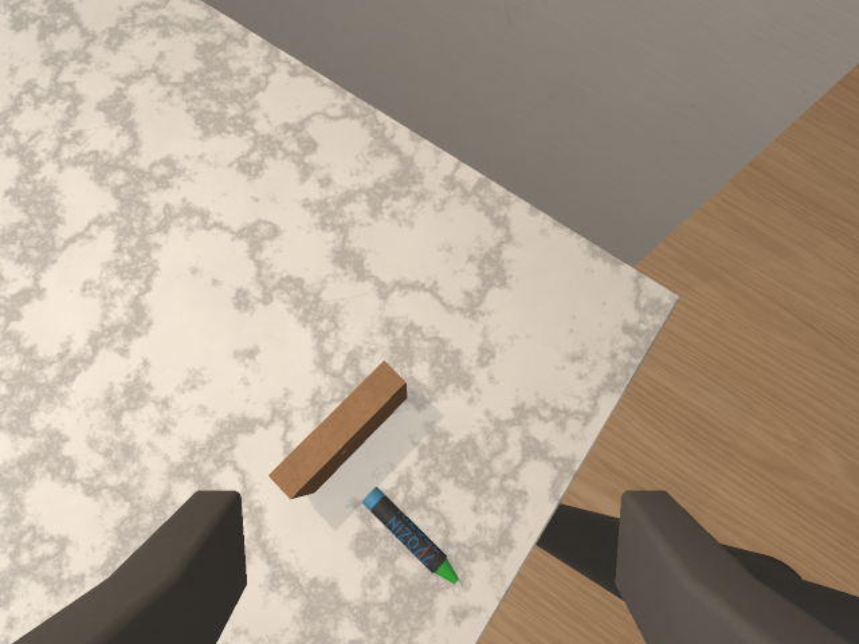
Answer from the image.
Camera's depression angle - 75°
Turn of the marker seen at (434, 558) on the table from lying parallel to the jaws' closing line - 43°
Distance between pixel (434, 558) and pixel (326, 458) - 12.7 cm
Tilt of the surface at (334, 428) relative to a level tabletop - 0°
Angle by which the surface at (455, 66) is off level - 90°
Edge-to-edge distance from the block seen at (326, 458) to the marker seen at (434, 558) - 3.3 cm
